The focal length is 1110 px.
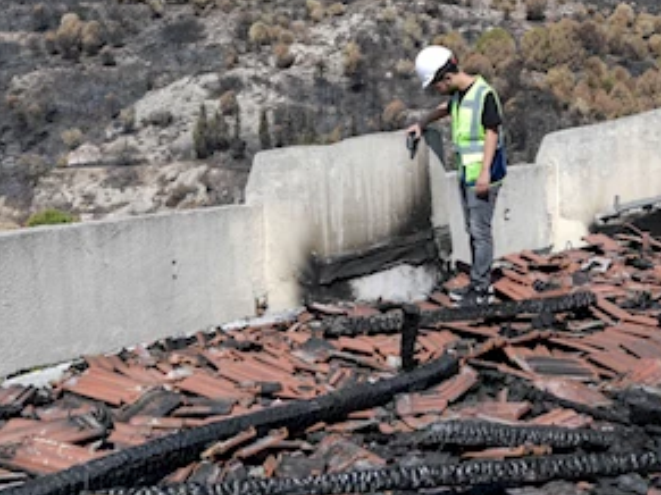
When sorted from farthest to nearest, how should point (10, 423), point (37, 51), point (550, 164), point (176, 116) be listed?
point (37, 51), point (176, 116), point (550, 164), point (10, 423)

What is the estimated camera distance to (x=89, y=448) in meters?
5.78

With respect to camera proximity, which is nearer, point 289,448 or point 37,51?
point 289,448

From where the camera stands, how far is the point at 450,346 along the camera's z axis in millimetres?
7178

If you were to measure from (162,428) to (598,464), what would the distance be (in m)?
2.34

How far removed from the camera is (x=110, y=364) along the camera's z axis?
7255 millimetres

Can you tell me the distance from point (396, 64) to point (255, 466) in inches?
1335

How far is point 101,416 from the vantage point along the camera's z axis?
6.29m

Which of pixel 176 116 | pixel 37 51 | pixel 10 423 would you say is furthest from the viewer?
pixel 37 51

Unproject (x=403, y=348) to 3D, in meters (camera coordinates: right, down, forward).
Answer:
(0.46, 0.63, 6.95)

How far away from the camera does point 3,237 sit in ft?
23.4

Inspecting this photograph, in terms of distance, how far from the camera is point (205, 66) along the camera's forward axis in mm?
40153

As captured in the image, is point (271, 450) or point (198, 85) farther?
point (198, 85)

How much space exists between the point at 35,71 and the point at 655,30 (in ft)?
74.9

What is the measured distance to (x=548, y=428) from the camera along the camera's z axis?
5.40m

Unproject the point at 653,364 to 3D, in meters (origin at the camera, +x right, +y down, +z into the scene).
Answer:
(1.97, 0.71, 6.64)

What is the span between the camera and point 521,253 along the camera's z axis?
10596mm

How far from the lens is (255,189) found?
28.7ft

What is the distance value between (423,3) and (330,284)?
117 ft

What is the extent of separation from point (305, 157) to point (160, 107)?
29.7m

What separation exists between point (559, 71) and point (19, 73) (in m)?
20.3

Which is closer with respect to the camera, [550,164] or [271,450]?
[271,450]

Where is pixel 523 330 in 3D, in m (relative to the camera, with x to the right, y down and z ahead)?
(1.33, 0.57, 7.55)
